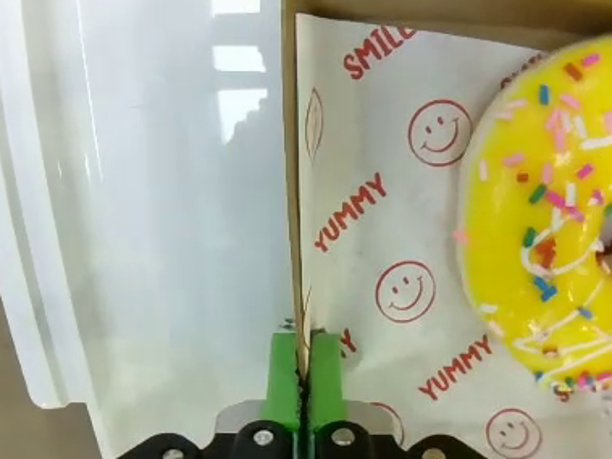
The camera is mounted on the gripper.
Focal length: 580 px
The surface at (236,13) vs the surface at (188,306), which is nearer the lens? The surface at (236,13)
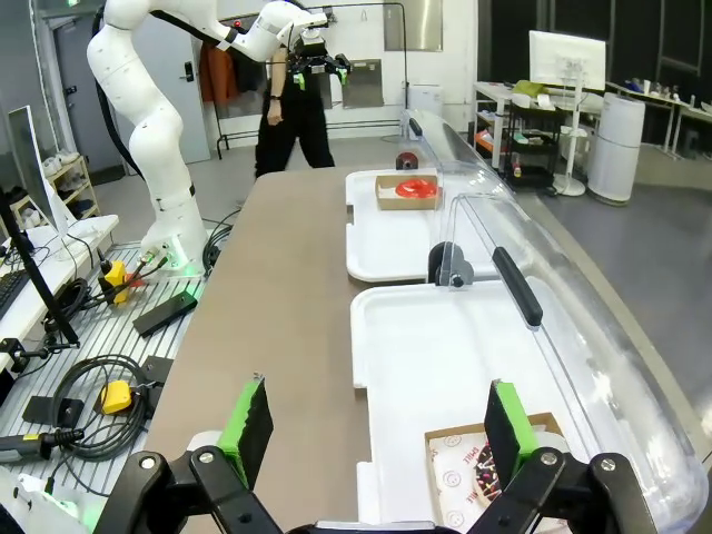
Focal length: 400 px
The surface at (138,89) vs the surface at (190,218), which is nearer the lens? The surface at (138,89)
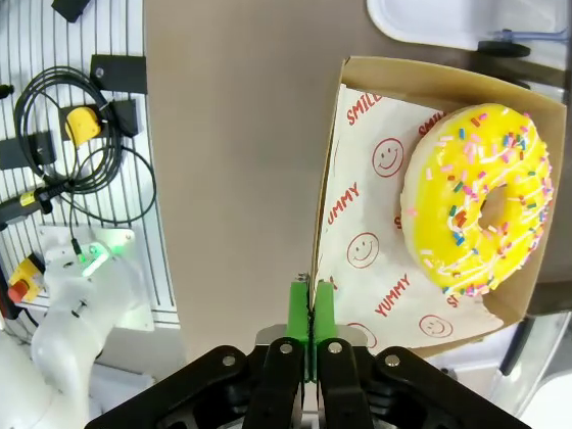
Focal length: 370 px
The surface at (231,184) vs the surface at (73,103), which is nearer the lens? The surface at (231,184)
